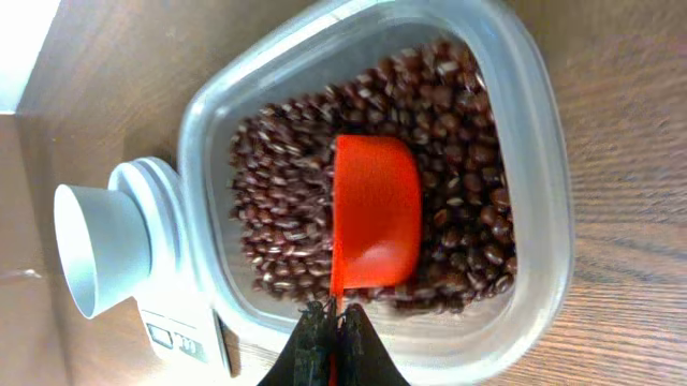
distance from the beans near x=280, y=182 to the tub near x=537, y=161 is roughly 11 cm
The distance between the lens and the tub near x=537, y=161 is 7 cm.
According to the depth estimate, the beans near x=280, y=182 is 16 cm from the camera.
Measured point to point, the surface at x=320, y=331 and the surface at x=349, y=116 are 9 cm apart.
